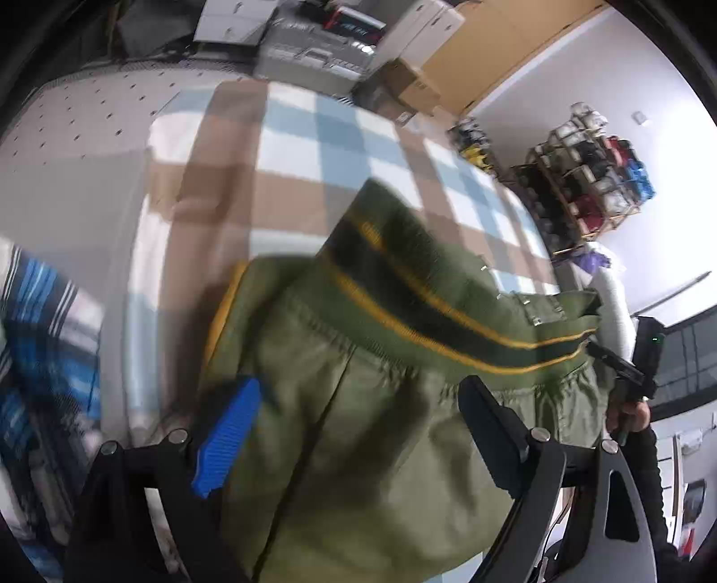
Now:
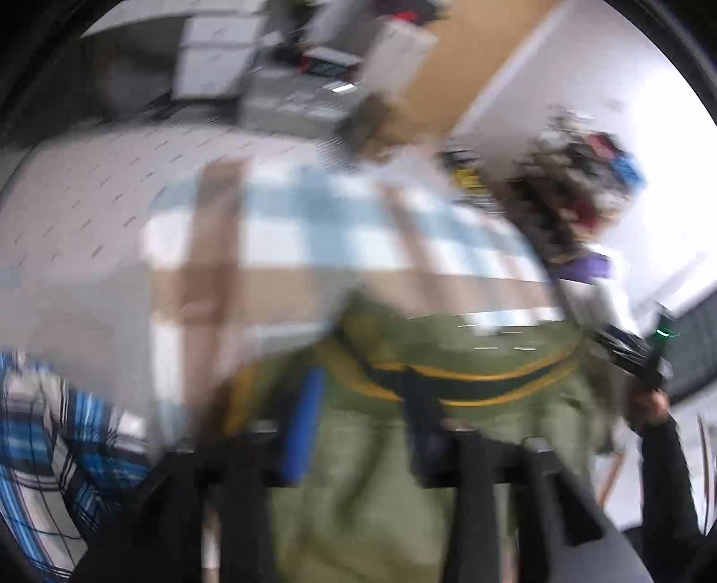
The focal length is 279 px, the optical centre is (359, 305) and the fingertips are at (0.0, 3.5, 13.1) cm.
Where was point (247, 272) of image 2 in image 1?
[253, 177]
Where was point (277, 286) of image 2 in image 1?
[284, 196]
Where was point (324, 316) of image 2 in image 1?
[331, 230]
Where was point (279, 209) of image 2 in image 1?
[295, 127]
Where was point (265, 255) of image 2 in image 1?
[273, 166]
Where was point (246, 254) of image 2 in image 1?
[255, 161]
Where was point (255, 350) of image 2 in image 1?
[250, 254]
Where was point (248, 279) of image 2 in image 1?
[253, 184]
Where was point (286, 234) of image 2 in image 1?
[299, 151]
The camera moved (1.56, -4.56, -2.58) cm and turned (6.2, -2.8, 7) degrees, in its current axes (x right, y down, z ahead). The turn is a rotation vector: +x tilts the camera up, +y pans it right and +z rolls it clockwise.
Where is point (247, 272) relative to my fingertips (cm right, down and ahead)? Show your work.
In image 1: (253, 177)
Lens distortion: too large to triangulate
Depth by eye ≈ 25.6 cm
Right of the camera ≈ -11.1 cm
Down from the camera ≈ -3.2 cm
Offset = (right, down, depth) - fingertips = (-11.1, -3.2, 25.6) - (0.0, 3.5, 13.1) = (-11.1, -6.7, 12.5) cm
Would the fingertips close on that exact spot? no
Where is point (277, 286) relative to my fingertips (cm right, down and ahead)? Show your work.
In image 1: (284, 196)
Lens distortion: too large to triangulate
Depth by eye ≈ 26.6 cm
Right of the camera ≈ -8.1 cm
Down from the camera ≈ -1.8 cm
Offset = (right, down, depth) - fingertips = (-8.1, -1.8, 26.6) - (0.0, 3.5, 13.1) = (-8.1, -5.3, 13.5) cm
Would the fingertips close on that exact spot? no
